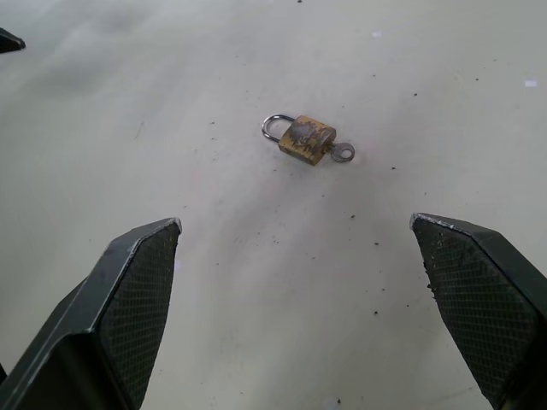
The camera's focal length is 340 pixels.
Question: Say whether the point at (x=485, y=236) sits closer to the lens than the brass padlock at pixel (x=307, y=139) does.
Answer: yes

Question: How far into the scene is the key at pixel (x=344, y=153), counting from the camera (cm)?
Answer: 16.5 cm

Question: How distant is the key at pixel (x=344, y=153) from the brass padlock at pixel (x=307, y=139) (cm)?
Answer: 1.9 cm

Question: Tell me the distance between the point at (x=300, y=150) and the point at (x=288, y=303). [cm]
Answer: 7.4 cm

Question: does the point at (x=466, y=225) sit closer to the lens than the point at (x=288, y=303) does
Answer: yes

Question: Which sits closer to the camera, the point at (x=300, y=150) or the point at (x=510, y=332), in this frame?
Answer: the point at (x=510, y=332)

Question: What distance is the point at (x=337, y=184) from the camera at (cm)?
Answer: 15.8 cm

